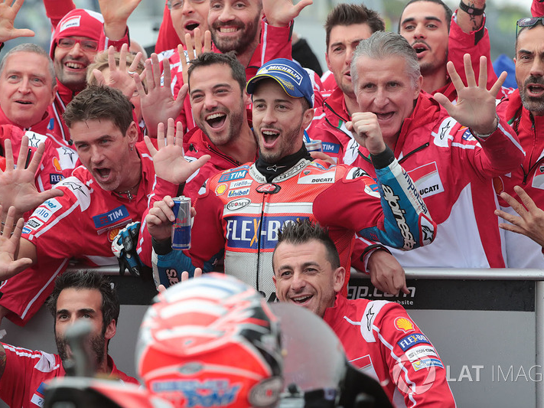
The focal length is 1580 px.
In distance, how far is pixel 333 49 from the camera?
10.9 metres

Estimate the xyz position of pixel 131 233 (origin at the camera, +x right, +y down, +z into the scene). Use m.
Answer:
(-0.74, 0.15, 8.35)

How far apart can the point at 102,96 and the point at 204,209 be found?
4.90 feet

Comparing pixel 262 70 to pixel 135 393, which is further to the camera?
pixel 262 70

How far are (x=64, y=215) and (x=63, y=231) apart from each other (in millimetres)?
129

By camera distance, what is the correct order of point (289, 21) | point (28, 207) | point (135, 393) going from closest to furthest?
point (135, 393)
point (28, 207)
point (289, 21)

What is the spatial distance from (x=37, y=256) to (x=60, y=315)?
2.14ft

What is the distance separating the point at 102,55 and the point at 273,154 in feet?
11.4

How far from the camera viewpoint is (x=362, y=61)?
29.0 feet

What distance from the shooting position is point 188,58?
1090 centimetres

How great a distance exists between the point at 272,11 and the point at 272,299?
349cm

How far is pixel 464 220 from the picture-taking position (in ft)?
28.3

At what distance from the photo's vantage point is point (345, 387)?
369cm

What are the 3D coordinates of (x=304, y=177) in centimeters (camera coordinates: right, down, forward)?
(16, -14, 805)

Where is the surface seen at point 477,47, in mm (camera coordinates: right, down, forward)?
(1361, -1036, 10507)

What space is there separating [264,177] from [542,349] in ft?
5.53

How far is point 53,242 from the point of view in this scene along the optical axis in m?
8.73

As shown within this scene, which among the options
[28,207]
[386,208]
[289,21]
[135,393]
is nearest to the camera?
[135,393]

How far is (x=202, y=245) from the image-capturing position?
321 inches

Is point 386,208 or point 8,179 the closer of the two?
point 386,208

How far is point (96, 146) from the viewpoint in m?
9.09

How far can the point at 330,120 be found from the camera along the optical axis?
34.2 ft

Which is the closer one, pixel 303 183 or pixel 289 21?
pixel 303 183
